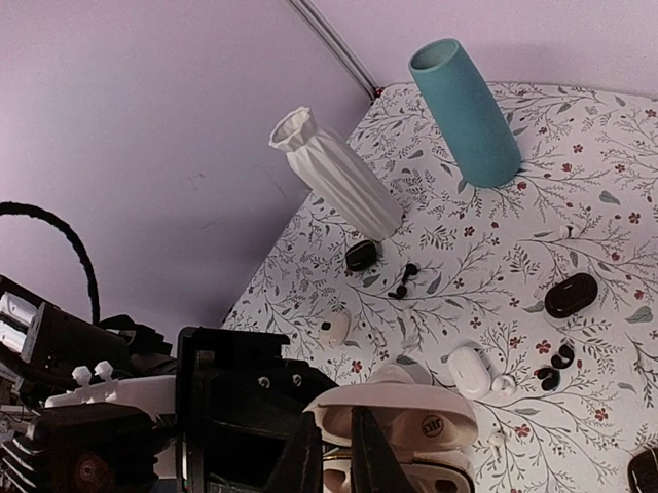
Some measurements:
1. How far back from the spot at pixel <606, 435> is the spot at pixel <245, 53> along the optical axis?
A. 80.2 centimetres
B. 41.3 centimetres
B. 41.3 centimetres
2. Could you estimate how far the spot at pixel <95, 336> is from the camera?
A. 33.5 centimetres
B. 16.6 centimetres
B. 16.6 centimetres
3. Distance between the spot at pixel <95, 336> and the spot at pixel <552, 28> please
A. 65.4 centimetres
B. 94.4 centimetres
A. 65.4 centimetres
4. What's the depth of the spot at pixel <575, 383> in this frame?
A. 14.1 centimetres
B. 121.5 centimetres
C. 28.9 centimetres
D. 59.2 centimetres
C. 28.9 centimetres
